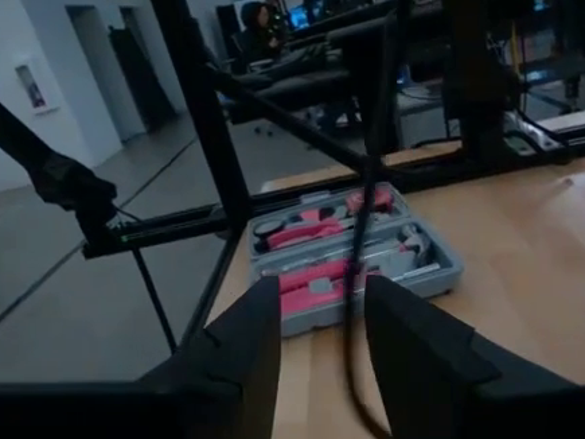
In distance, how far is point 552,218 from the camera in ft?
1.527

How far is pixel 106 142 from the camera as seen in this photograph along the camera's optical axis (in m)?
5.569

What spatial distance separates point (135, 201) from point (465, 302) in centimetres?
375.1

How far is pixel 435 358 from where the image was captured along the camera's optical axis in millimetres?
68

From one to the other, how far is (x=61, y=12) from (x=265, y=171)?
3.569m

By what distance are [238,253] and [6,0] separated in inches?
219.67

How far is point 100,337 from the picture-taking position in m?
2.015

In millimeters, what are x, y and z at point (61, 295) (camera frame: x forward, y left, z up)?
(2532, 1365, -448)

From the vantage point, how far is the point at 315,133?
23.58 inches

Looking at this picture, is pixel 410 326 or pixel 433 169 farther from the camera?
pixel 433 169

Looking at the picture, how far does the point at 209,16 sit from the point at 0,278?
327.4 centimetres

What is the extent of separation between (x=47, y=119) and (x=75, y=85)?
52.2 cm

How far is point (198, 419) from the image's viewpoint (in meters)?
0.038

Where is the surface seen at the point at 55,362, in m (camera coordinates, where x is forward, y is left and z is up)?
(1.918, 1.059, -0.641)

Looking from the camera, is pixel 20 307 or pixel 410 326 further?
pixel 20 307

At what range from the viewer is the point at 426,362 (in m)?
0.071

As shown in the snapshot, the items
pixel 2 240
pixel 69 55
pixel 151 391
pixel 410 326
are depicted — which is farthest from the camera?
pixel 69 55

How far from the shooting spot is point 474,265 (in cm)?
42.8

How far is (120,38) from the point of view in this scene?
5.644m

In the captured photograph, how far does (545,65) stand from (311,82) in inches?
98.07

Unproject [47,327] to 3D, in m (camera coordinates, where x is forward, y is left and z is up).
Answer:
(2.229, 1.274, -0.563)

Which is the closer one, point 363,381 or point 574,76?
point 363,381

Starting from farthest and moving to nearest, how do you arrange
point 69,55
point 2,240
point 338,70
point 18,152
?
point 69,55, point 2,240, point 338,70, point 18,152
